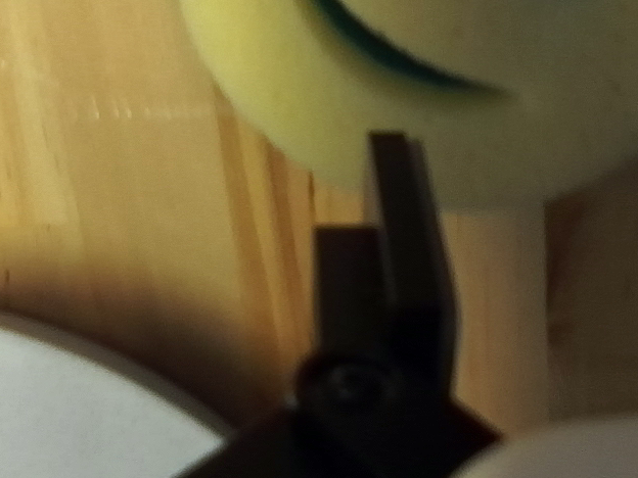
How far from the camera would you say the spot at pixel 621,263 is?
Answer:
246 millimetres
Is it more than 400 millimetres from the camera to the spot at pixel 398,11? Yes or no?
Answer:
No
Depth estimate for the spot at pixel 467,354, please.
Answer:
258 millimetres
how far away is the spot at pixel 398,190 from the camera in this shot
Answer:
127 millimetres
what's the gap in depth from the spot at pixel 404,213 to the spot at pixel 226,325
Answer:
135 millimetres
How far into the scene is the spot at pixel 234,311, counting from the camera?
Answer:
257 millimetres
